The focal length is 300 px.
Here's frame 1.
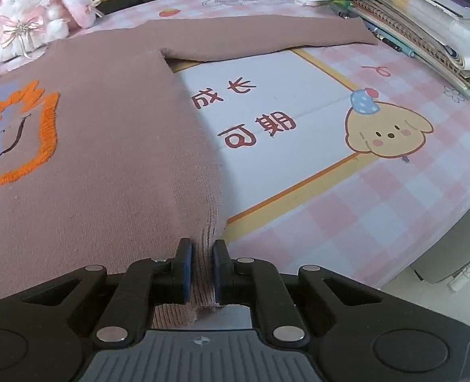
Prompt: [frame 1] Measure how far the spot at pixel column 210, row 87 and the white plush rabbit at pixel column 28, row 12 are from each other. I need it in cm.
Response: 36.7

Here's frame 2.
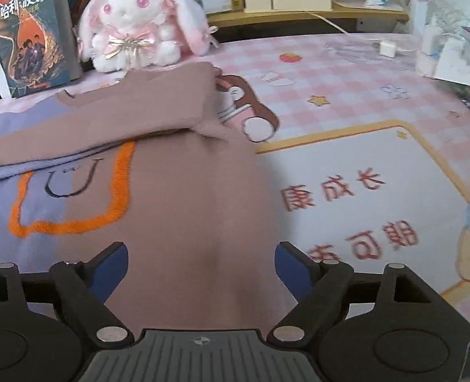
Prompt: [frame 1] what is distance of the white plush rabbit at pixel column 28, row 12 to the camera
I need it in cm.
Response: 33.7

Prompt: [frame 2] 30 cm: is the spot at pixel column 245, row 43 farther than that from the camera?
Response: Yep.

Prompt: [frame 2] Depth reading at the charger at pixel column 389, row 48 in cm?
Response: 42.7

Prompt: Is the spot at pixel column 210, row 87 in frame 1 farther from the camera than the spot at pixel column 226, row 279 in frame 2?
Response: Yep.

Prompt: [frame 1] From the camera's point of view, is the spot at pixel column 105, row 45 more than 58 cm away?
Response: Nope.

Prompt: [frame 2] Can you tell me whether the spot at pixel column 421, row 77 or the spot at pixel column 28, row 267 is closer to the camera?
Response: spot at pixel column 28, row 267

